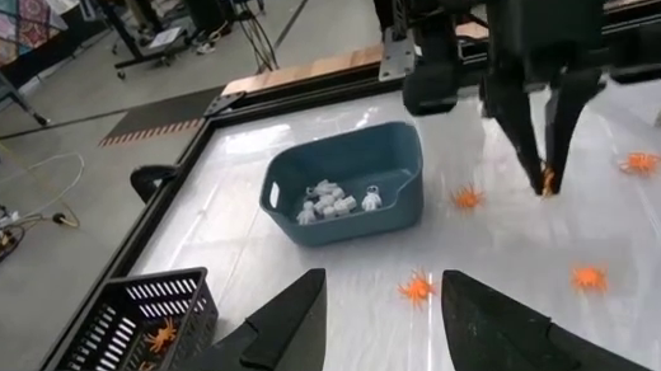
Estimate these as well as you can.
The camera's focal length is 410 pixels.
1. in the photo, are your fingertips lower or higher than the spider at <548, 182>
lower
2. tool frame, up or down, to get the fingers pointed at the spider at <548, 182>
down
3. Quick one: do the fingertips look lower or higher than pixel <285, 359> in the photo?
higher
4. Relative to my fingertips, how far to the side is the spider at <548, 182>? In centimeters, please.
13.1 cm to the right
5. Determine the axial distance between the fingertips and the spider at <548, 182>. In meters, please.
0.185 m
